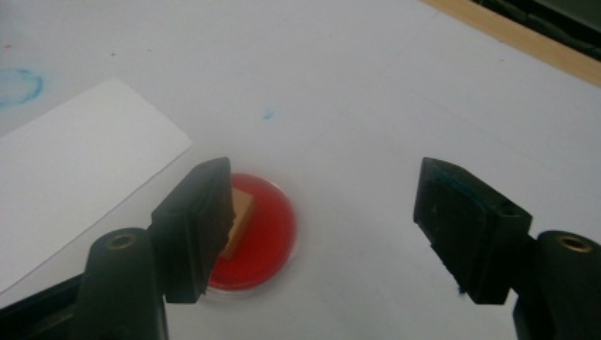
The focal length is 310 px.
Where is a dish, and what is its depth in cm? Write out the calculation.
Position in the image: (265, 234)
Edges: (245, 293), (270, 181)
Apparent size = √((270 − 245)² + (293 − 181)²) = 115 px
Actual size ≈ 7.2 cm
Depth = focal length × actual size / apparent size = 310 × 7.2 / 115 = 19.4 cm
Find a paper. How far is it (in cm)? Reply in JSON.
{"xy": [71, 191], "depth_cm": 20.7}
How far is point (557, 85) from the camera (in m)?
0.328
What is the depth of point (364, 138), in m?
0.260
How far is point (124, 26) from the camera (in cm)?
29.7
